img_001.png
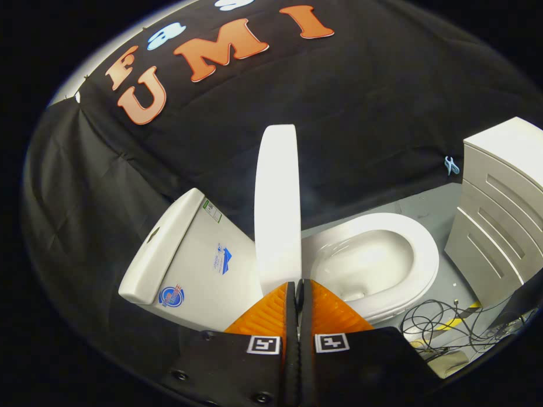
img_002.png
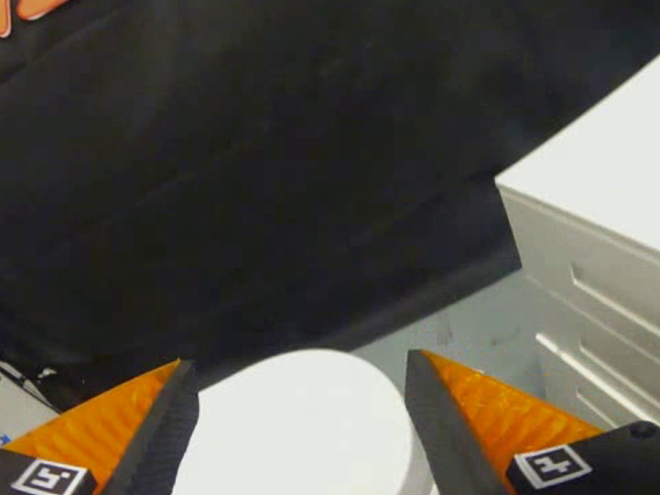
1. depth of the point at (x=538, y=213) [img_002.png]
12.1 inches
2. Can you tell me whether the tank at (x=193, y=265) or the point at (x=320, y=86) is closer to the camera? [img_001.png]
the tank at (x=193, y=265)
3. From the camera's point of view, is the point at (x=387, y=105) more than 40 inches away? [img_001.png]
no
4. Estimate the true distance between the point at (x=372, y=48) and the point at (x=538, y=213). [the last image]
25.6 inches
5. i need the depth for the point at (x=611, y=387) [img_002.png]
12.7 inches
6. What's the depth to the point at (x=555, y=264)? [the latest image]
13.1 inches
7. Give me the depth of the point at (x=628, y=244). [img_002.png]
8.6 inches
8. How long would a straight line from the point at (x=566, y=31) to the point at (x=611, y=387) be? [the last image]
32.3 inches
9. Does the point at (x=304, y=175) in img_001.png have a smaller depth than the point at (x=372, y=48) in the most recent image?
no
